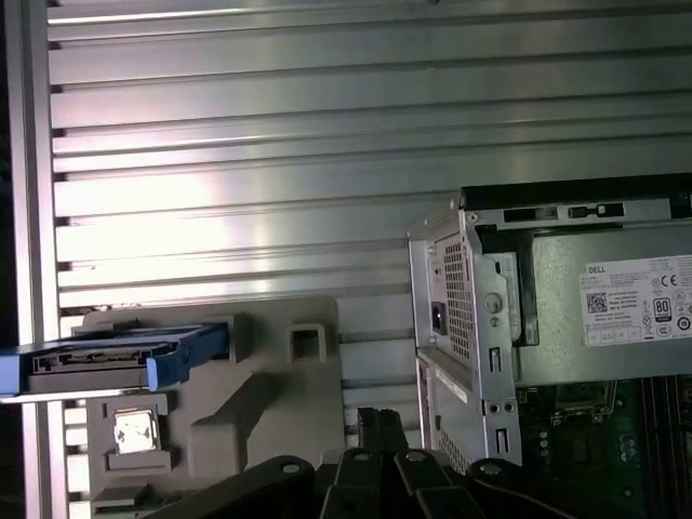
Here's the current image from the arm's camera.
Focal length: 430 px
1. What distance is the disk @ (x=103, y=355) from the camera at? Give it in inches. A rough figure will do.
9in
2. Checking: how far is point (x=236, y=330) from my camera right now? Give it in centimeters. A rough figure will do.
34cm
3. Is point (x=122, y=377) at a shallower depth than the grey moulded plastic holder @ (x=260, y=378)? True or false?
true
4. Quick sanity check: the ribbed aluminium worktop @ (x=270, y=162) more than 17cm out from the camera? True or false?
true
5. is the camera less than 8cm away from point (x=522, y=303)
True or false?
false
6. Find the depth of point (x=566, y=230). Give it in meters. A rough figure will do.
0.22m
